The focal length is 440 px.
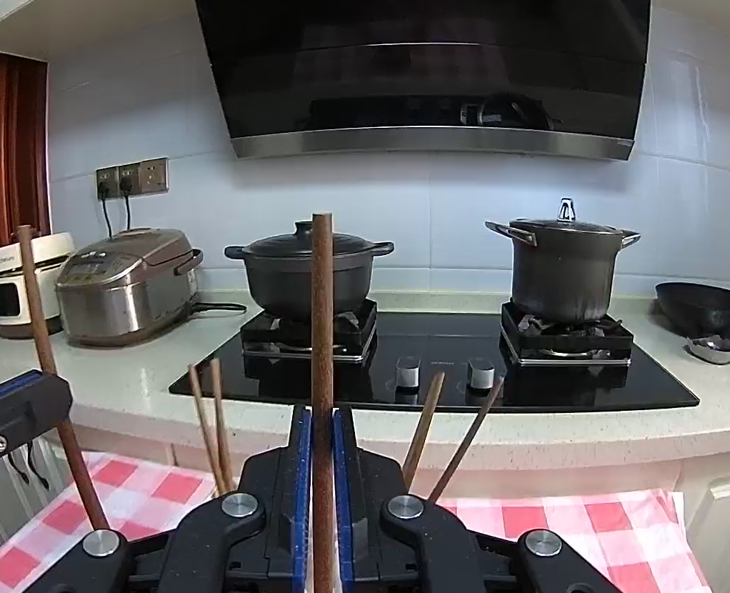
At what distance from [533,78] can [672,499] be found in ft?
2.52

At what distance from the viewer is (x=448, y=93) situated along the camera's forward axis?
0.81 meters

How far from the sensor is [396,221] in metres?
1.03

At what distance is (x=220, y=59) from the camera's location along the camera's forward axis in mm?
779

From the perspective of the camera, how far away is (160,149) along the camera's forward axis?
105.0cm

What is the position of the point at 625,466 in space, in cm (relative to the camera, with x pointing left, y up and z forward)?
(-34.0, -21.2, 46.5)

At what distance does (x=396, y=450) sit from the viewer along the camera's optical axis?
0.48 meters

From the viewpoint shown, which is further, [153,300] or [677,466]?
[153,300]

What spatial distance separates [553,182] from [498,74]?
1.017 ft

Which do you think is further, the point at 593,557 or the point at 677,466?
the point at 677,466

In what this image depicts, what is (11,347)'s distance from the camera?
0.77m

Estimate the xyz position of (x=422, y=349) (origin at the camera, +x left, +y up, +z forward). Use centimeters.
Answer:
(-10.0, -9.0, 75.7)

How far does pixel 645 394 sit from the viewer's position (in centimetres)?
54.5

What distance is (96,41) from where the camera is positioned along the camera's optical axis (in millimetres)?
982

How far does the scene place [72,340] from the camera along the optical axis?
82.6 centimetres

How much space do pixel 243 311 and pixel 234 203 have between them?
27.6cm

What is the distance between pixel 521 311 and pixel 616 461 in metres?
0.35

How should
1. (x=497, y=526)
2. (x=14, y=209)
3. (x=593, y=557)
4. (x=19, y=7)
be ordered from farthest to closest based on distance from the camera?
1. (x=14, y=209)
2. (x=19, y=7)
3. (x=497, y=526)
4. (x=593, y=557)

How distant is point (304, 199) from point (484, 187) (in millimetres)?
428

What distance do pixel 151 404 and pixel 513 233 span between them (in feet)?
2.03

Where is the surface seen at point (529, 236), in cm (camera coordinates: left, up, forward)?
(-26.5, 9.6, 67.0)

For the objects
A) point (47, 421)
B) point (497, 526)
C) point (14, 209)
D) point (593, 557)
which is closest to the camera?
point (47, 421)

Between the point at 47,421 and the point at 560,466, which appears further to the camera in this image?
the point at 560,466
